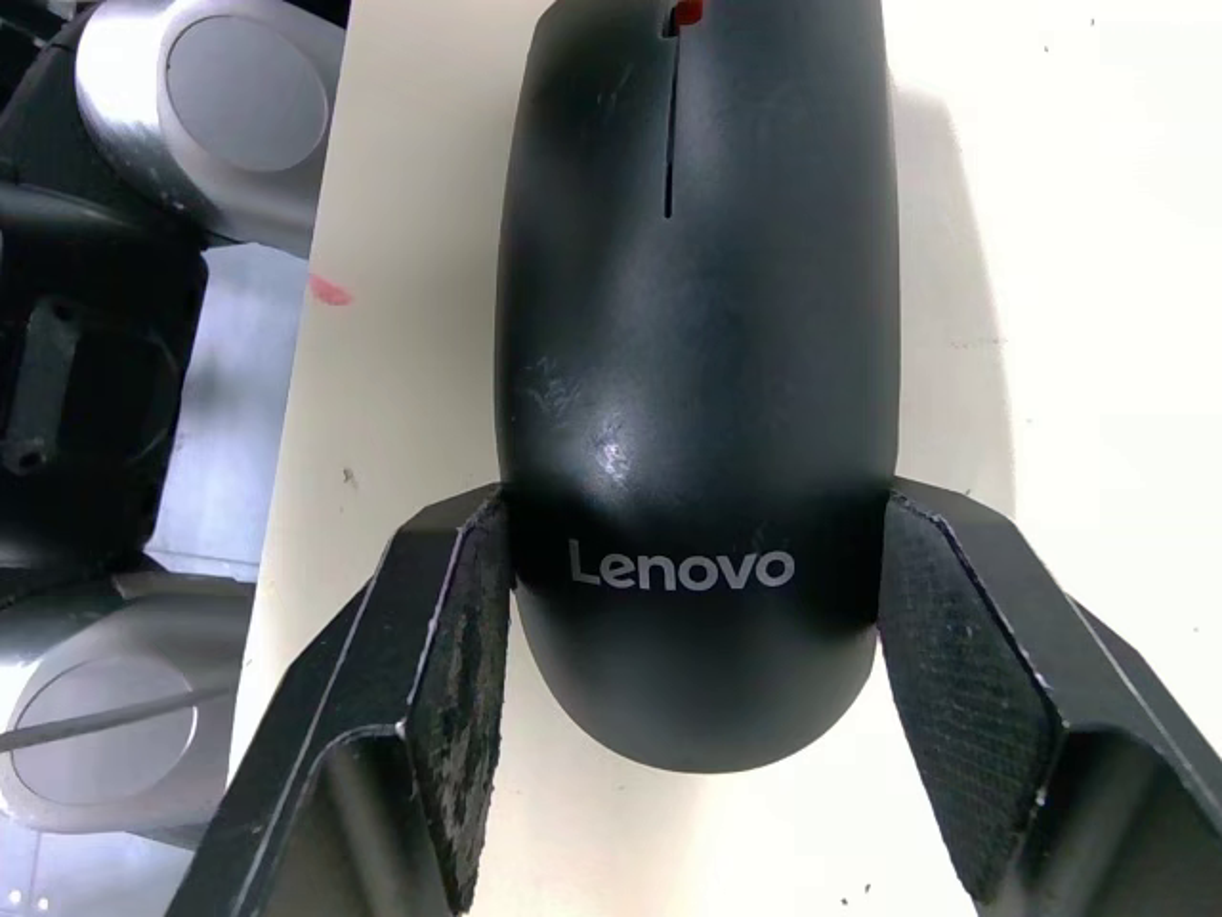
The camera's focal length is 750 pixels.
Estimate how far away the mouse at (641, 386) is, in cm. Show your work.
Actual size ≈ 5.1 cm
Endpoints: (497, 386), (898, 386)
Apparent size = 898 - 497 = 401 px
Depth = focal length * actual size / apparent size = 750 * 5.1 / 401 = 9.5 cm
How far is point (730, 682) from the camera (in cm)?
8.7
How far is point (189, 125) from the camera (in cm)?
25.7
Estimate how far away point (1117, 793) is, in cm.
5.6
